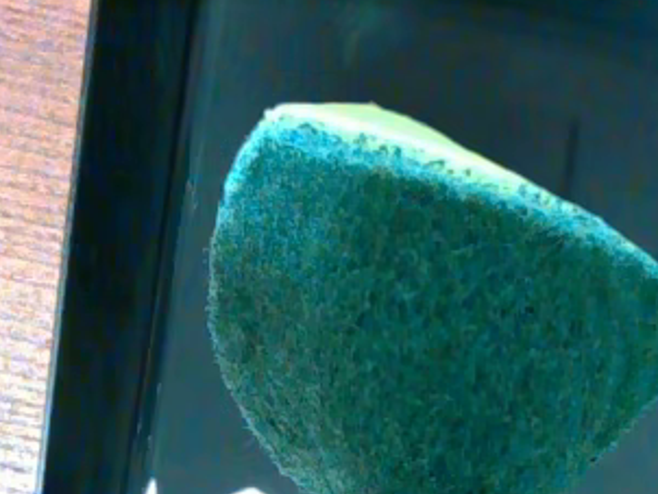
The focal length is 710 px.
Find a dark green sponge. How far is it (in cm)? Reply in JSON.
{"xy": [456, 334], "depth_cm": 7.5}
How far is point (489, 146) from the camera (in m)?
0.165
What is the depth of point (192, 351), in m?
0.169
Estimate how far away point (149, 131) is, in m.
0.156
